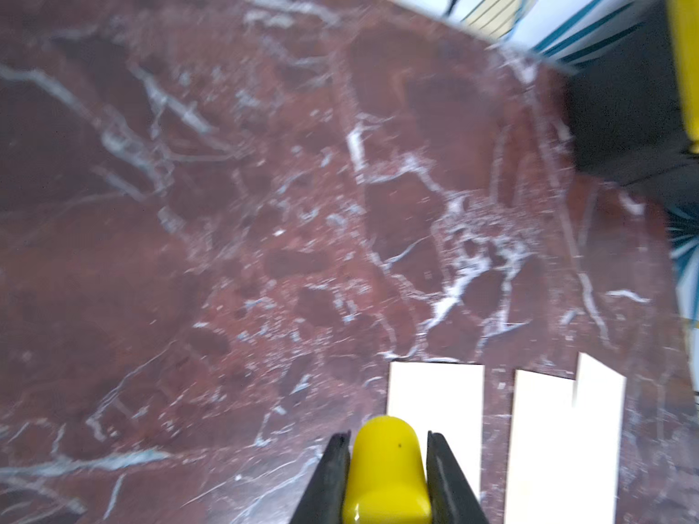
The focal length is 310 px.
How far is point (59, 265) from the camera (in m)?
0.179
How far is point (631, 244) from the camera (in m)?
0.515
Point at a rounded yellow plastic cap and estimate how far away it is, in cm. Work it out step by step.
Location: (385, 513)
Endpoints: (347, 481), (425, 481)
Apparent span = 425 − 347 = 78 px
Physical span ≈ 1.9 cm
Depth = focal length × physical span / apparent span = 310 × 1.9 / 78 = 7.6 cm
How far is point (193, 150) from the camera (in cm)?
21.9
